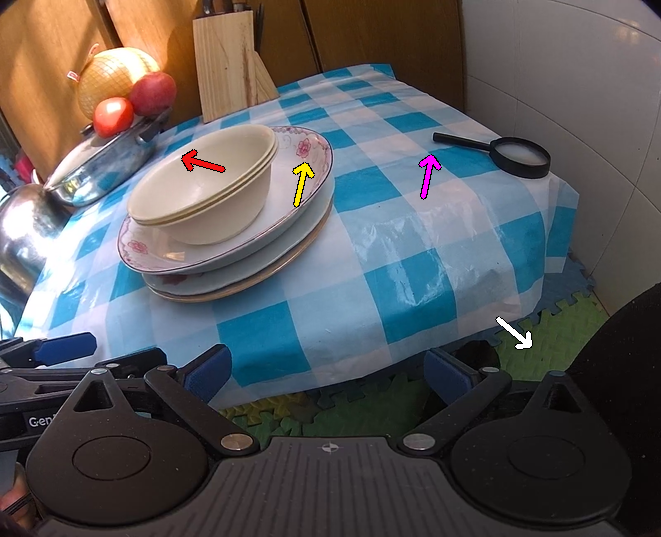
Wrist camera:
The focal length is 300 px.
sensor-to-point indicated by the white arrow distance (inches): 16
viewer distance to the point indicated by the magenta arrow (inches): 11
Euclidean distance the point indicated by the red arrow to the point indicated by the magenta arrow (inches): 9
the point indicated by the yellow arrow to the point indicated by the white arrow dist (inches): 17
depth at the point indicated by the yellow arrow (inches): 9
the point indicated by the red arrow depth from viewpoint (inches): 9
